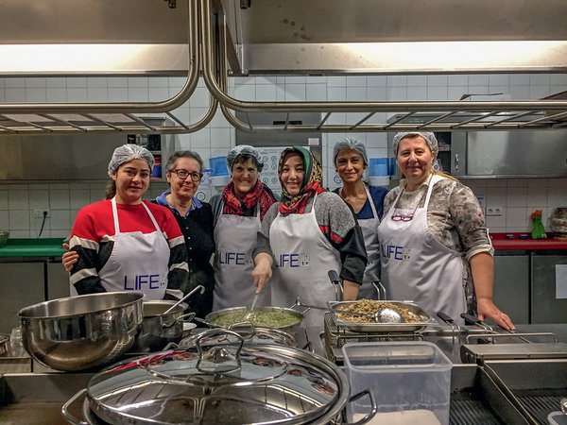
(1) How long is it, the stainless steel bowl @ (81,330)? (Unit: m)
Solution: around 0.41 m
(2) Which is nearer to the camera, would you say: the food tray with rice dish @ (371,309) or the stainless steel bowl @ (81,330)?
Solution: the stainless steel bowl
